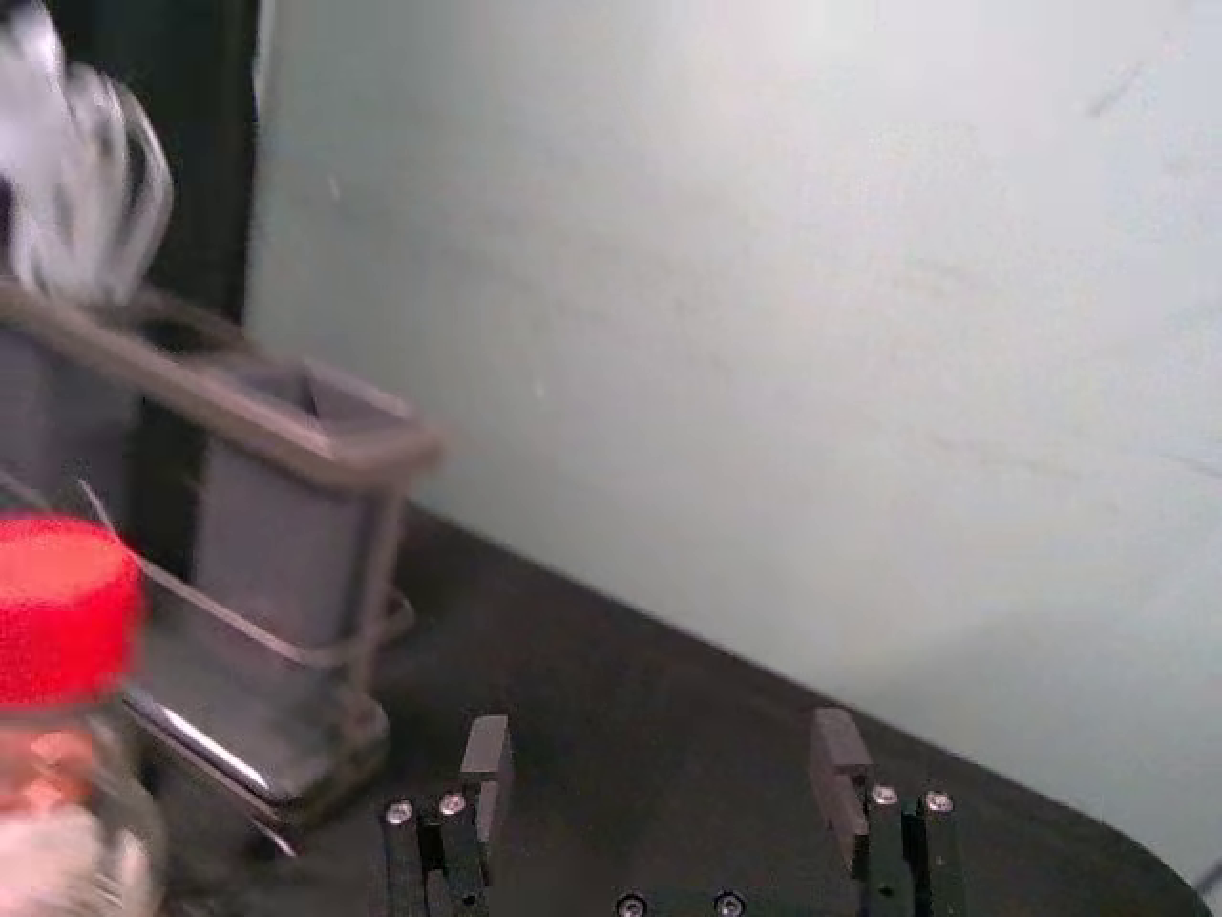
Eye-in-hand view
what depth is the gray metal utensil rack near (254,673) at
Roughly 0.287 metres.

